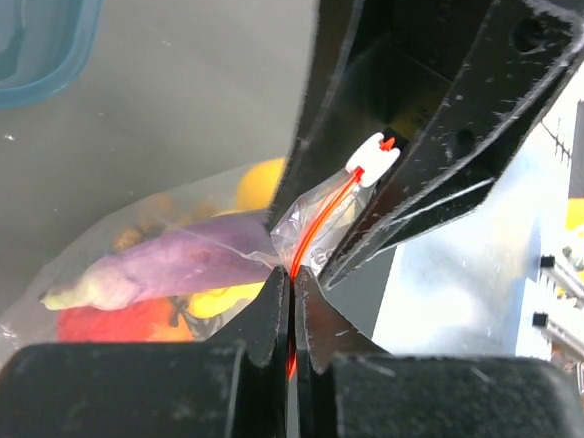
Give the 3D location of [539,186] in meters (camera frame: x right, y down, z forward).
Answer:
(0.541, -0.071, 0.850)

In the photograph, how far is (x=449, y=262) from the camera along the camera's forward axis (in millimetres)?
640

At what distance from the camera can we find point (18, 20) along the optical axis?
1.123 ft

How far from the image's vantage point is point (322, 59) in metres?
0.137

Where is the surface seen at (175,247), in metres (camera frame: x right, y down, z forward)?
(-0.058, 0.014, 0.194)

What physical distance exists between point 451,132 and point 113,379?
0.112 m

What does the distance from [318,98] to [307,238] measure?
0.167 feet

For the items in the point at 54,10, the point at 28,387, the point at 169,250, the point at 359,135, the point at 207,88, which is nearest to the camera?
the point at 28,387

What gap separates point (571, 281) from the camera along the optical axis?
0.834m

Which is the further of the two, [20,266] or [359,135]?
[20,266]

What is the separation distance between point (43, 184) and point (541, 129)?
3.194 feet

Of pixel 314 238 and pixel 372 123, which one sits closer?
pixel 314 238

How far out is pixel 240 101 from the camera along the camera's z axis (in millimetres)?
462

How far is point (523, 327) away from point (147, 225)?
0.710 m

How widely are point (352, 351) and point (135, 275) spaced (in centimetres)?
14.2

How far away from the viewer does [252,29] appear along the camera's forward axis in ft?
1.590

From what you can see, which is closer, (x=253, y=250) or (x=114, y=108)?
(x=253, y=250)

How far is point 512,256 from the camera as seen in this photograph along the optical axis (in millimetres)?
753

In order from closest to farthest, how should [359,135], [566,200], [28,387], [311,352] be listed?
1. [28,387]
2. [311,352]
3. [359,135]
4. [566,200]

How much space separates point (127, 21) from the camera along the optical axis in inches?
15.66

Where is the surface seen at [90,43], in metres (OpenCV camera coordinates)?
(-0.156, -0.136, 0.300)

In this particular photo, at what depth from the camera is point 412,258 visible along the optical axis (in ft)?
1.937

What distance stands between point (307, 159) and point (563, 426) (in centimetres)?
13.1
